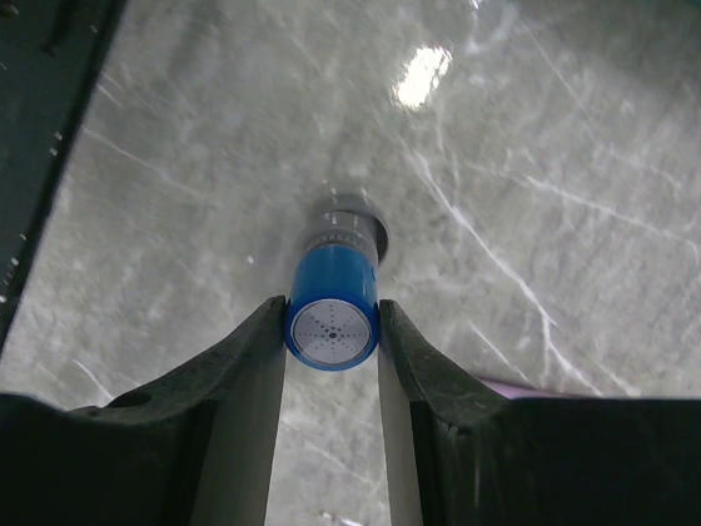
For this image, determine the depth of the spot at pixel (4, 189). Use cm.

19 centimetres

For this image, determine the depth of the spot at pixel (263, 289). Use cm.

22 centimetres

For this image, determine the depth of the spot at pixel (692, 184). Use cm.

21 centimetres

For this image, determine the depth of the spot at pixel (608, 412). Use cm.

3 centimetres

For this image, determine the depth of the spot at pixel (145, 114). Use cm.

19 centimetres

For this image, determine the depth of the spot at pixel (332, 385). Use cm.

8 centimetres

Depth reading at the spot at pixel (316, 75), in cm?

19 centimetres

